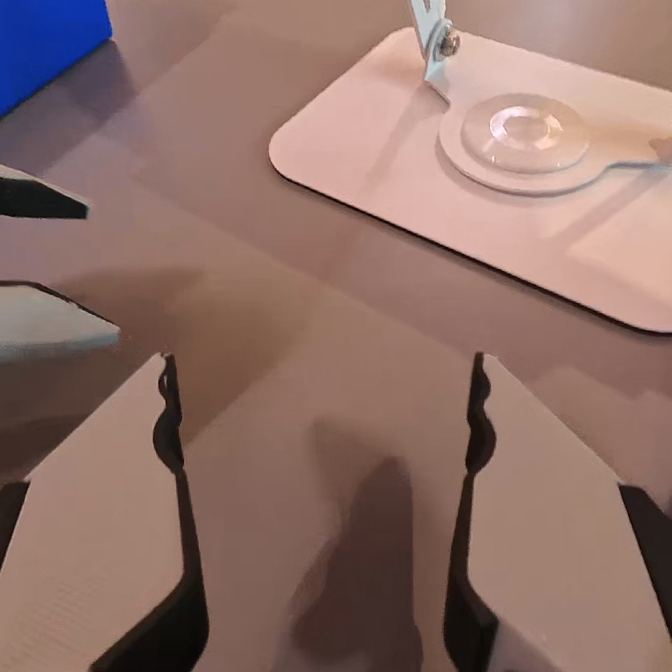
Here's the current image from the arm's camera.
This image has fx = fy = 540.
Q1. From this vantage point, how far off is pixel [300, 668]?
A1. 14.7 centimeters

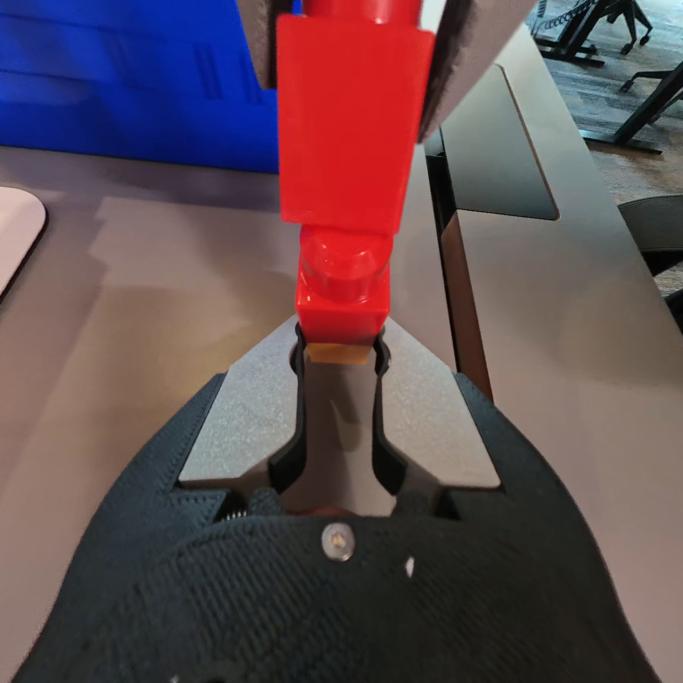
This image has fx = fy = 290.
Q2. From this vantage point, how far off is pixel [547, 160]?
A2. 28.0 centimeters

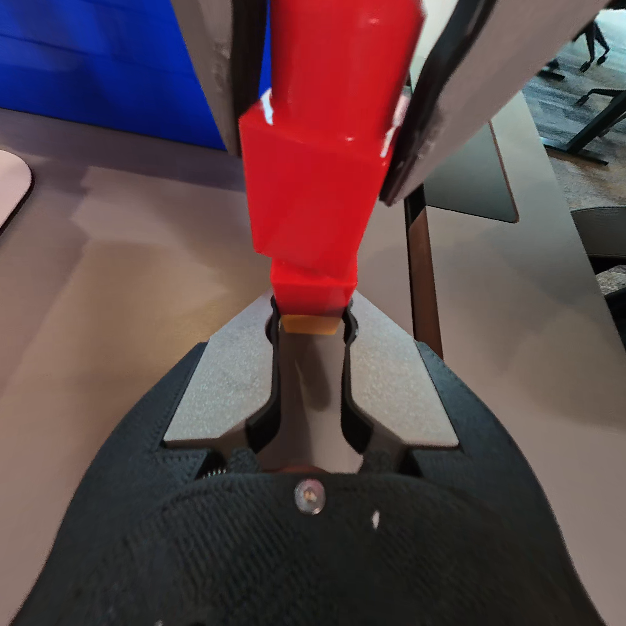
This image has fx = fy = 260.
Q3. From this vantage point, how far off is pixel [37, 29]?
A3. 14.9 centimeters

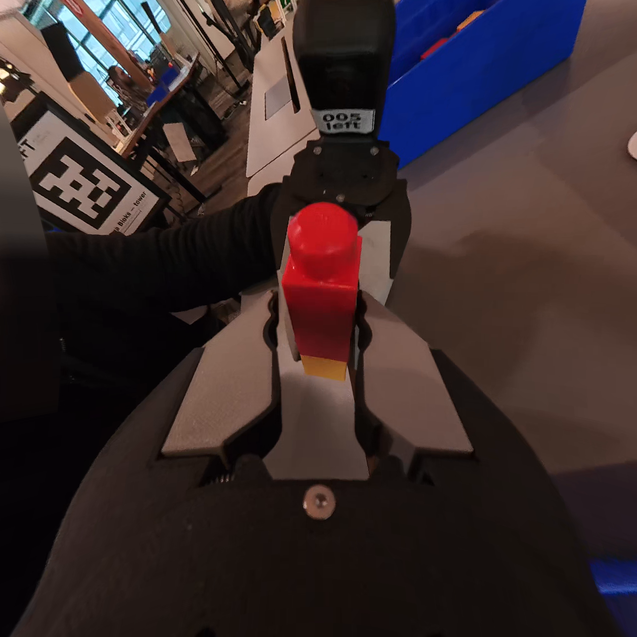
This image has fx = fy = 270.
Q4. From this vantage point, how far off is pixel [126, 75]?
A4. 325.7 centimeters

